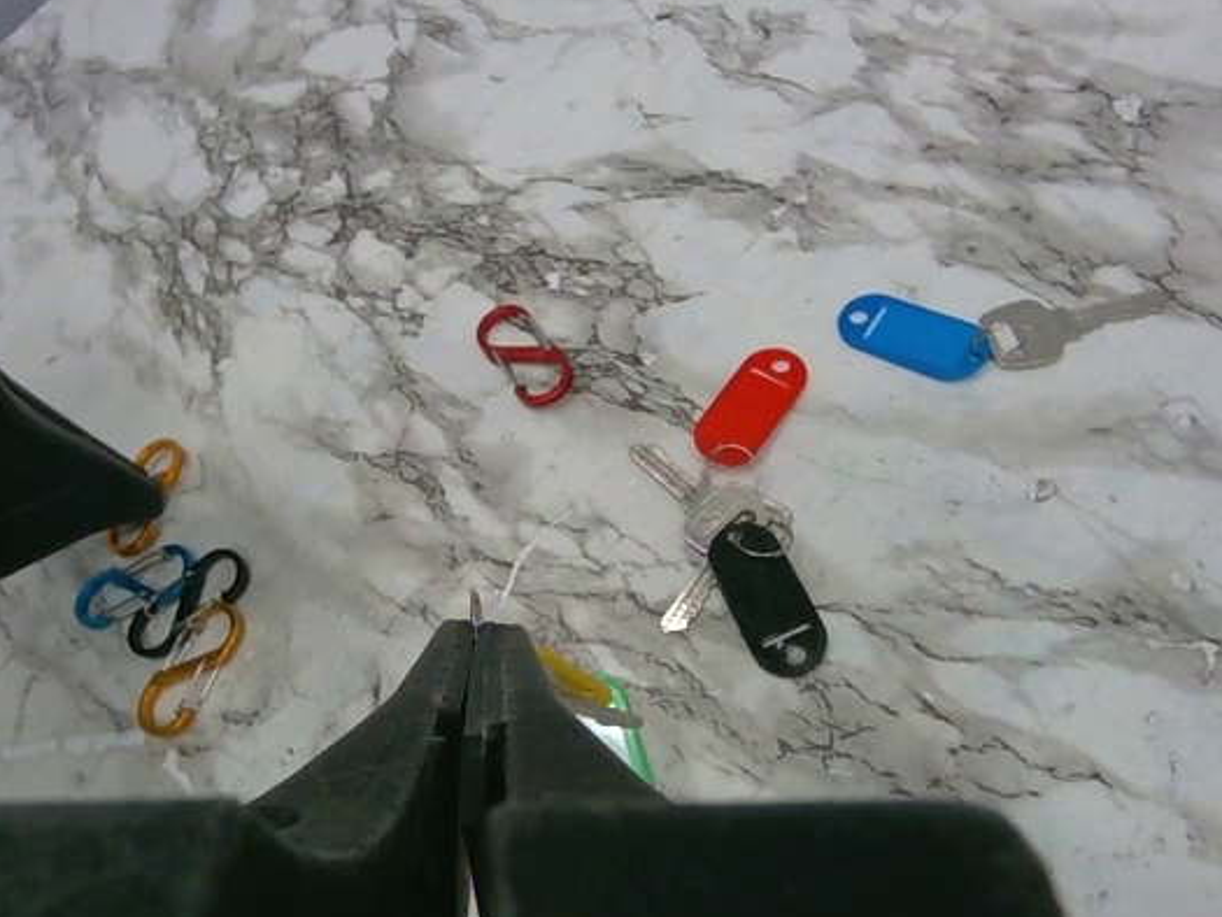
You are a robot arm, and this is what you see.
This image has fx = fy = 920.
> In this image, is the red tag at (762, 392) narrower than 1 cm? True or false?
false
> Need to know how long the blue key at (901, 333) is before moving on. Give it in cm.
4.8 cm
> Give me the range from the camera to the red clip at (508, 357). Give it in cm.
33.7 cm
